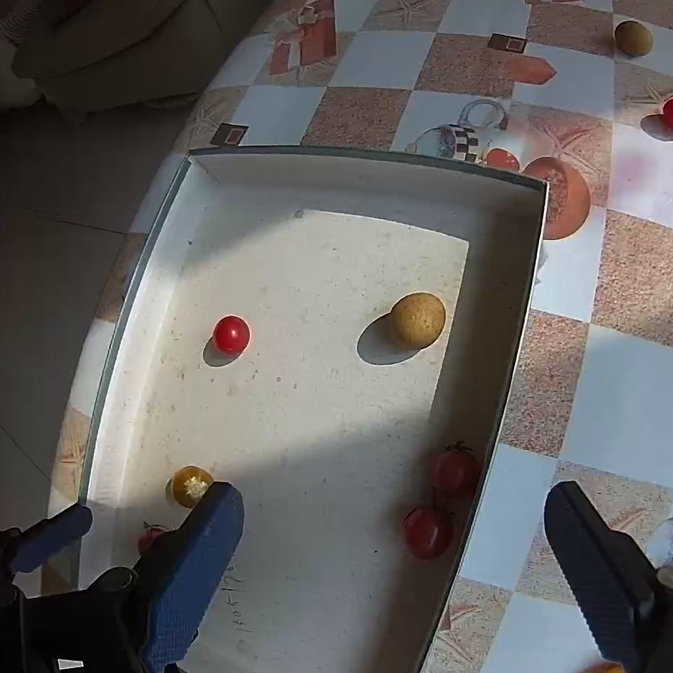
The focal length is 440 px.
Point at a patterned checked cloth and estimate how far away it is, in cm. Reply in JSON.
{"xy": [632, 401], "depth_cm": 18.8}
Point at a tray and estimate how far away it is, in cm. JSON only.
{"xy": [330, 426], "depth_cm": 21.4}
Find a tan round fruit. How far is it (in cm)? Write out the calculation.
Location: (417, 320)
Endpoints: (389, 320), (445, 320)
Size in the image = 445 − 389 = 56 px
True size ≈ 2.5 cm
Depth = focal length × true size ÷ size in the image = 440 × 2.5 ÷ 56 = 19.6 cm
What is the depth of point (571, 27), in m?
0.23
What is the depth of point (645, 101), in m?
0.21
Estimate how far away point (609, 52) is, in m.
0.22
